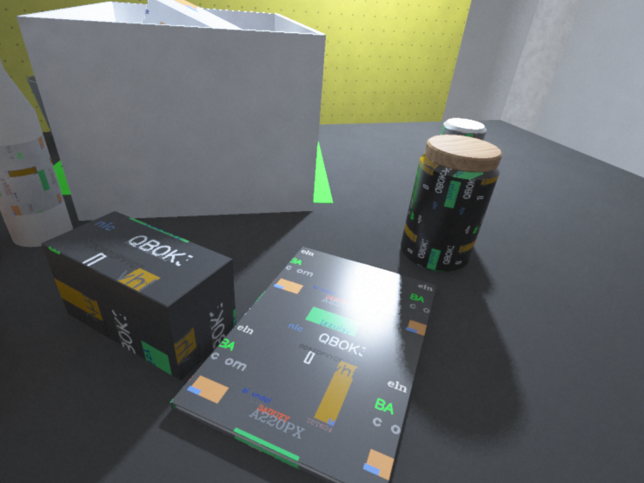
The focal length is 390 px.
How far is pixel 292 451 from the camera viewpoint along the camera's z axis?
0.25 m

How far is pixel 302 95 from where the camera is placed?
460 mm

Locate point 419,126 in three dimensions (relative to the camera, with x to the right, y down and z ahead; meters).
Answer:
(0.243, -0.288, 0.973)

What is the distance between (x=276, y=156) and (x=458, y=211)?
233 mm

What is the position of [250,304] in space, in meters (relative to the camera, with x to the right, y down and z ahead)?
(-0.070, 0.062, 0.375)

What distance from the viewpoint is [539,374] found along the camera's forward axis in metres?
0.33

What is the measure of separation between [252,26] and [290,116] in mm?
400

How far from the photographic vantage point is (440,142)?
0.41 m

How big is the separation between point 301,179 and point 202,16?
242 mm

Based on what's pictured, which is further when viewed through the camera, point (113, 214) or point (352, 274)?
point (352, 274)

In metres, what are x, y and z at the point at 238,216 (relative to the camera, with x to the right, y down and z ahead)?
(-0.113, -0.033, 0.519)

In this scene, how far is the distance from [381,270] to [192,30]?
0.32 meters

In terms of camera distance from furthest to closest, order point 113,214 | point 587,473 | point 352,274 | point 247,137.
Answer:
point 247,137
point 352,274
point 113,214
point 587,473

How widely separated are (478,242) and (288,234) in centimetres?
24.9

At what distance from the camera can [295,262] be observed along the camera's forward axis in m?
0.42

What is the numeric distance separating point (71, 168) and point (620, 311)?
0.63m

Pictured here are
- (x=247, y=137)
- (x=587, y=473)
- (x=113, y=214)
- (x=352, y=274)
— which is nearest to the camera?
(x=587, y=473)

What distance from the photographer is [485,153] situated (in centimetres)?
38.7

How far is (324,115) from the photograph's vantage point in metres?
1.19

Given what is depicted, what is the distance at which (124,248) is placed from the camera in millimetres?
305

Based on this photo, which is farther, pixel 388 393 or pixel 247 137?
pixel 247 137

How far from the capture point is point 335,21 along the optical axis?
106.3cm
